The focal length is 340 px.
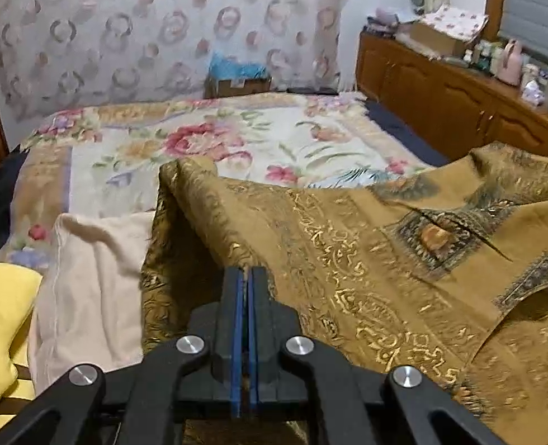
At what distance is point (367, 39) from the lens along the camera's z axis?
80.83 inches

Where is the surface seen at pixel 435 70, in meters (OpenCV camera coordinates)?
(0.896, -0.798, 1.597)

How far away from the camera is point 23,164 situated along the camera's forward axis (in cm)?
80.7

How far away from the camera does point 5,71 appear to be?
1382mm

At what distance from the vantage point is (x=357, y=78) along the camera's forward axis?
2268 millimetres

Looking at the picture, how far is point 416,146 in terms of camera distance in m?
1.246

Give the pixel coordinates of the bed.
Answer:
[198,148]

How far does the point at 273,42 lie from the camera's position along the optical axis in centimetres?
190.8

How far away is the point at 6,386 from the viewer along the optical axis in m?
0.245

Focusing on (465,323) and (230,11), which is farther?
(230,11)

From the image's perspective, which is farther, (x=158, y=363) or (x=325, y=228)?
(x=325, y=228)

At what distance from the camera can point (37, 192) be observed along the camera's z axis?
2.344ft

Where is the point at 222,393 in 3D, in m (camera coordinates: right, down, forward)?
(-0.011, 0.039, 0.071)

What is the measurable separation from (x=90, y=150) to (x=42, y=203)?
1.061 feet

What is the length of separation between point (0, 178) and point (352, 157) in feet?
3.565

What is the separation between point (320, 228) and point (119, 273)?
0.211 metres

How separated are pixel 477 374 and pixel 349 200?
0.835ft

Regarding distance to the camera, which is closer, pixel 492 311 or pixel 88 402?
pixel 88 402

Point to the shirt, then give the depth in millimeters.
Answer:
(395,265), 341 millimeters
